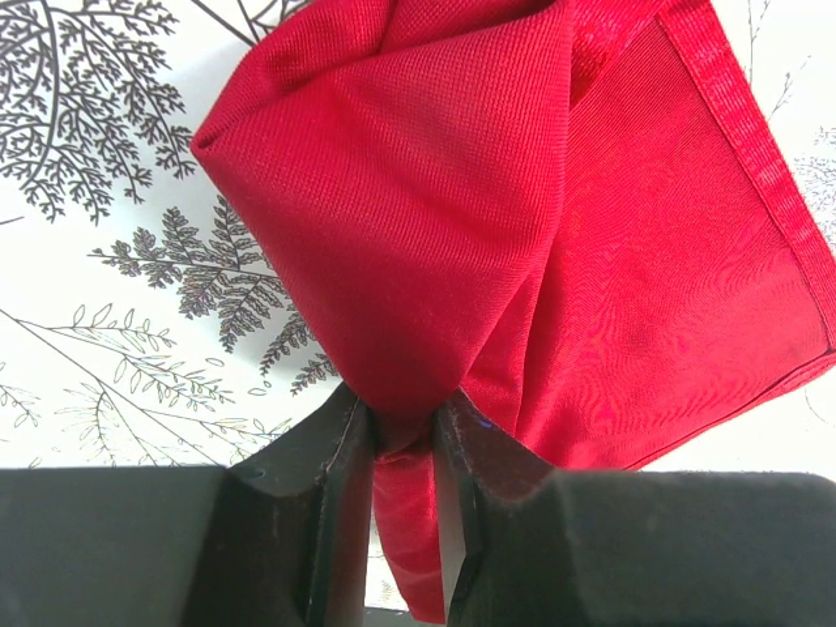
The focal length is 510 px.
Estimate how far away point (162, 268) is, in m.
0.114
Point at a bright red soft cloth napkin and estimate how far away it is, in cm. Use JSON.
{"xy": [529, 203], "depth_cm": 10.2}
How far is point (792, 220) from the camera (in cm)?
13.7
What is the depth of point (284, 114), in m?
0.089
